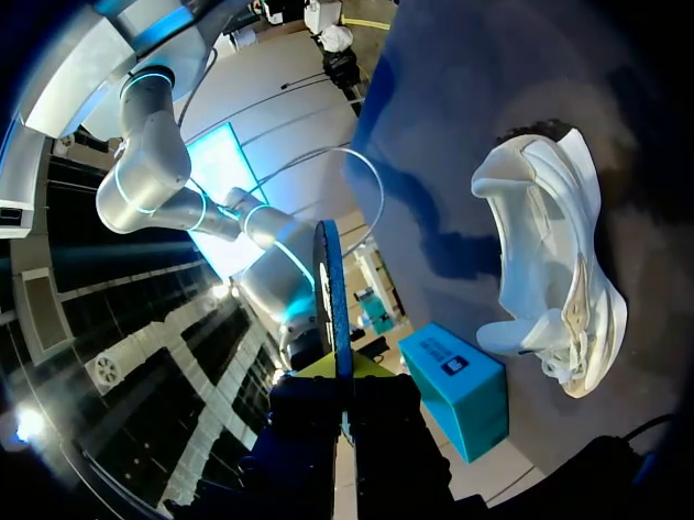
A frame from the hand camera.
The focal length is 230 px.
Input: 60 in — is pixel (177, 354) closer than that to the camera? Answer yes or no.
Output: no
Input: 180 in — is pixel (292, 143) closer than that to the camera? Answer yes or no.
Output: yes
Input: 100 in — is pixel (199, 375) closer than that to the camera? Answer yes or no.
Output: no
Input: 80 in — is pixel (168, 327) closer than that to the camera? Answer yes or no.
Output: no
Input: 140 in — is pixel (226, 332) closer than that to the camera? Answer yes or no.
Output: no
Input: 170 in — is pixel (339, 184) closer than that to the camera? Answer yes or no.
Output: yes
